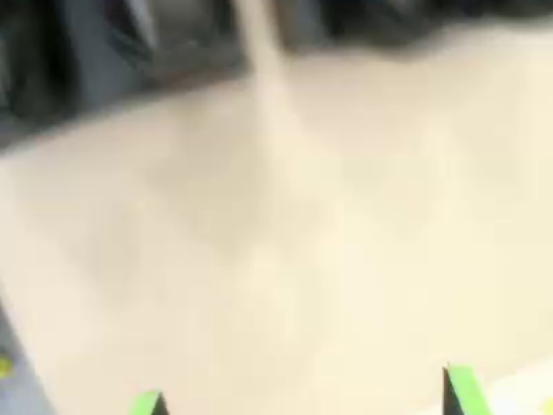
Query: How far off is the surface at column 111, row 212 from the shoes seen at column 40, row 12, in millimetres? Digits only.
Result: 175
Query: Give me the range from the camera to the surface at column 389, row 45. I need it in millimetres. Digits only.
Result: 282
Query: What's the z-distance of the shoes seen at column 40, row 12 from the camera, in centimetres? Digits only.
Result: 28.7
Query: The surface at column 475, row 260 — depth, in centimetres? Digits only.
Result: 43.0
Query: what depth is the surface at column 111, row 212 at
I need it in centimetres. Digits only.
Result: 39.8
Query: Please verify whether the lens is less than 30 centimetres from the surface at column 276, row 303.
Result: No.
